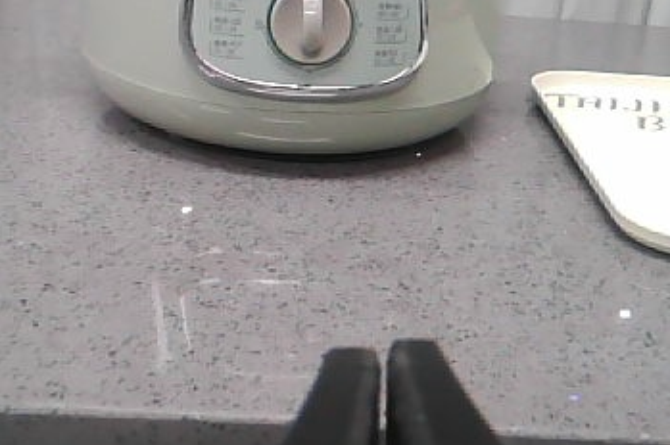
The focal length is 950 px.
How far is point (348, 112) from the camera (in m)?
0.472
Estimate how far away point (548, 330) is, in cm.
37.1
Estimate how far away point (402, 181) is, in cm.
49.6
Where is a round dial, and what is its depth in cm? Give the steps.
Pixel: (310, 16)
Opposite edges: (269, 22), (352, 22)
Span in pixels = 352 - 269 = 83 px
Real span: about 3.9 cm
Depth = focal length * real span / span in pixels = 950 * 3.9 / 83 = 44.6 cm
